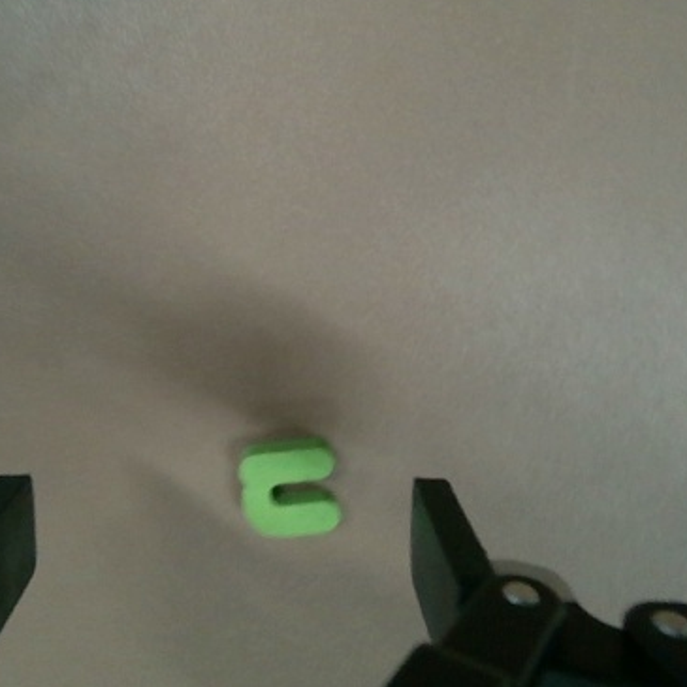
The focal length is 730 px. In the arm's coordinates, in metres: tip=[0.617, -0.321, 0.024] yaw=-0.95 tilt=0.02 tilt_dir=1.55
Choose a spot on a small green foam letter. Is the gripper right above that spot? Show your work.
Small green foam letter: at (285, 505)
Where the gripper would land: (230, 478)
Error right in the image ~ 0.014 m
Error up in the image ~ -0.004 m
Image right, in the arm's axes = (cos(yaw), sin(yaw)) = (cos(-0.95), sin(-0.95)) = (0.582, -0.813)
Image up, in the arm's axes = (-sin(yaw), cos(yaw)) = (0.813, 0.582)
Move = error right * image right + error up * image up = 0.014 * (0.582, -0.813) + (-0.004) * (0.813, 0.582) = (0.005, -0.014) m
Goal = tip + move = (0.617, -0.321) + (0.005, -0.014) = (0.622, -0.335) m
Length of the move = sqrt(0.005**2 + (-0.014)**2) = 0.015 m
Lined up (within 0.02 m)? 0.015 < 0.02, so yes
